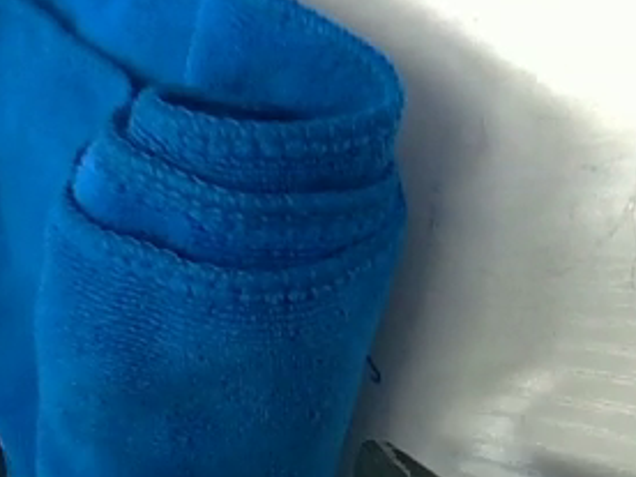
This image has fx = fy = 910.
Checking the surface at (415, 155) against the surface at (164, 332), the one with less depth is the surface at (164, 332).
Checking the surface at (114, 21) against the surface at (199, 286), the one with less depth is the surface at (199, 286).
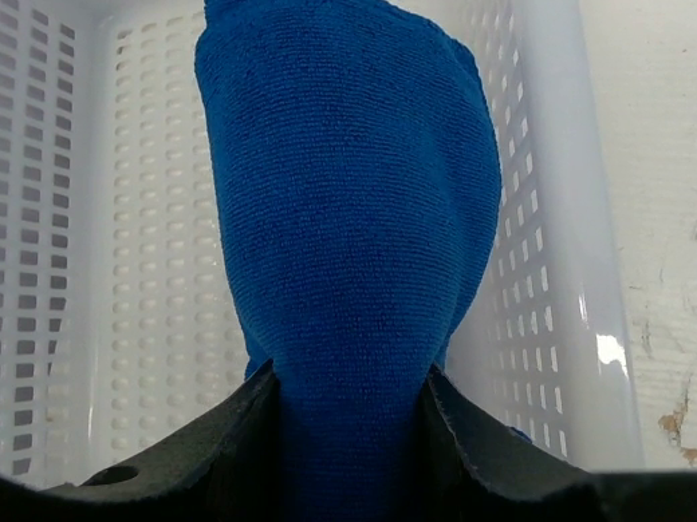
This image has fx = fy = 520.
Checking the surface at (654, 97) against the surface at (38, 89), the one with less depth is the surface at (654, 97).
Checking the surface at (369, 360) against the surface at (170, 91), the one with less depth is the surface at (369, 360).
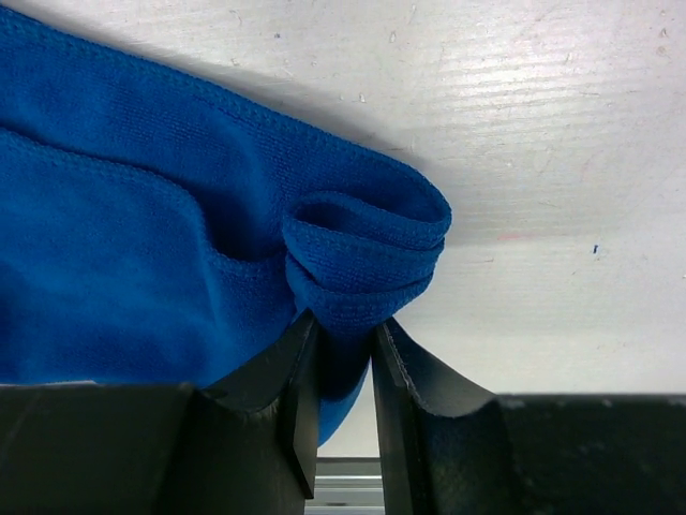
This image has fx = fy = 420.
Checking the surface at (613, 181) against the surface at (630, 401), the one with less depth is the surface at (630, 401).
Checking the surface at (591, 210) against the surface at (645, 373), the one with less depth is the surface at (591, 210).
